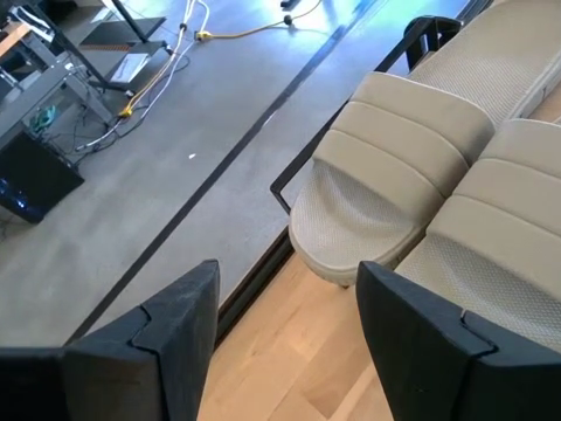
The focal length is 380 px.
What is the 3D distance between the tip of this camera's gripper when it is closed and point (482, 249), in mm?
120

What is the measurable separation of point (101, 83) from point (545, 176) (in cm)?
325.2

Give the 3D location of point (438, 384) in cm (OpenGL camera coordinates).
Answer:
(2.8, -3.1, -6.9)

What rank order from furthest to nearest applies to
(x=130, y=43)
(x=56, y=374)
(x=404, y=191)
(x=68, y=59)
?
(x=130, y=43), (x=68, y=59), (x=404, y=191), (x=56, y=374)

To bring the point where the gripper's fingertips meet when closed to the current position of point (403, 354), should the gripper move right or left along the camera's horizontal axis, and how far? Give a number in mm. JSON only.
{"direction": "right", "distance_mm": 23}

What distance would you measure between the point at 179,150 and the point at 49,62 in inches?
44.31

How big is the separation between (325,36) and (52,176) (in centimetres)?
190.7

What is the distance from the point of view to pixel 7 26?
224.8cm

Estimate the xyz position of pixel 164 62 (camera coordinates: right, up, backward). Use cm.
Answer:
(-91.0, 115.3, -290.0)

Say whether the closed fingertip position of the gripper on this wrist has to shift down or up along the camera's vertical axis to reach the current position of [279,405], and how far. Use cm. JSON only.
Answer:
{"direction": "down", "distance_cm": 17.1}

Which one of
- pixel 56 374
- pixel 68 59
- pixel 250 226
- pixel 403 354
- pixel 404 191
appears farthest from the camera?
pixel 68 59

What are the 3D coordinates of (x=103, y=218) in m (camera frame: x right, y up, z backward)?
(-1.031, -0.044, -2.131)

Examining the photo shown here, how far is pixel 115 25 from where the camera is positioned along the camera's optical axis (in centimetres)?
354.8

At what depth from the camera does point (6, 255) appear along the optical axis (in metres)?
2.326

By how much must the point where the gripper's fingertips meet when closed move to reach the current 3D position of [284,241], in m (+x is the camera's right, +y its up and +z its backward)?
(0.001, -0.017, -0.352)

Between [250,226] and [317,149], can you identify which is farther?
[250,226]

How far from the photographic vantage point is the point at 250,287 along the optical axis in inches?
17.51

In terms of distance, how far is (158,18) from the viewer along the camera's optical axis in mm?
3348

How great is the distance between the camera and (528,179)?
18.6 cm

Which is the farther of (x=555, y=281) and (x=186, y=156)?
(x=186, y=156)

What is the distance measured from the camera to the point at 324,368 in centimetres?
37.2

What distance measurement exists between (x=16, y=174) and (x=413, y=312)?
2.694 metres

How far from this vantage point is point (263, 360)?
402 millimetres

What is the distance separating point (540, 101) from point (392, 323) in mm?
251

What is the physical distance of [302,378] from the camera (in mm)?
376

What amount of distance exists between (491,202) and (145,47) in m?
3.342
